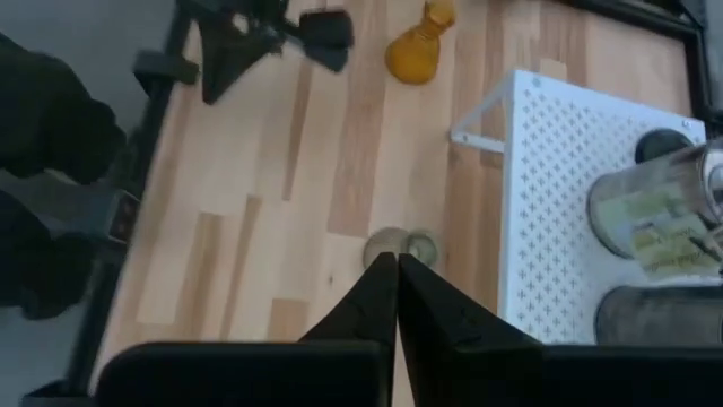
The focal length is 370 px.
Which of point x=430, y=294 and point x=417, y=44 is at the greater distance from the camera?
Point x=417, y=44.
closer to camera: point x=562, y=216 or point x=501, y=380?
Point x=501, y=380.
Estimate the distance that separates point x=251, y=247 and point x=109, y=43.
10.8 inches.
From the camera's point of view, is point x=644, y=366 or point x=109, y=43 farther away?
Point x=109, y=43.
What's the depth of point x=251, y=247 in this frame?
14.7 inches.
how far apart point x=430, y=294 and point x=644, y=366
1.7 inches.
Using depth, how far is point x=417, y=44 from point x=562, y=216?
9.8 inches.
